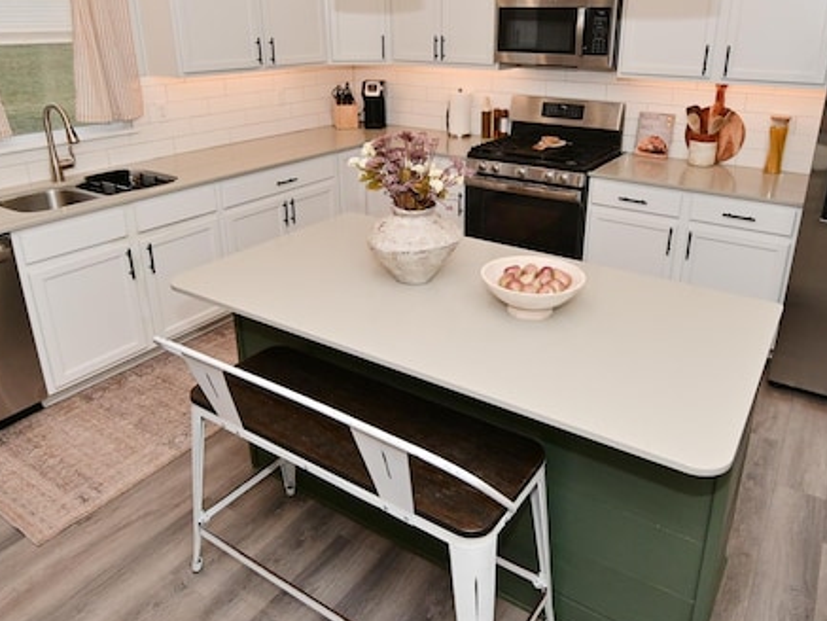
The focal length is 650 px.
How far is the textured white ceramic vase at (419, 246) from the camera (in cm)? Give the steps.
Edges: (368, 244), (458, 244)
Real size ≈ 28.6 cm
Size in pixels = 458 − 368 = 90 px
Distance = focal length × real size / size in pixels = 650 × 28.6 / 90 = 206.6 cm
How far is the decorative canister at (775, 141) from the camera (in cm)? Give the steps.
Edges: (781, 115), (773, 174)
Real size ≈ 31.6 cm
Size in pixels = √((781 − 773)² + (174 − 115)²) = 60 px
Distance = focal length × real size / size in pixels = 650 × 31.6 / 60 = 342.3 cm
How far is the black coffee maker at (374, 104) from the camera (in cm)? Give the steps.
Edges: (373, 79), (375, 129)
Real size ≈ 36.4 cm
Size in pixels = √((375 − 373)² + (129 − 79)²) = 50 px
Distance = focal length × real size / size in pixels = 650 × 36.4 / 50 = 473.2 cm
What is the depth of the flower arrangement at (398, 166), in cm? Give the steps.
Edges: (366, 141), (440, 203)
Real size ≈ 29.9 cm
Size in pixels = √((440 − 366)² + (203 − 141)²) = 97 px
Distance = focal length × real size / size in pixels = 650 × 29.9 / 97 = 200.4 cm
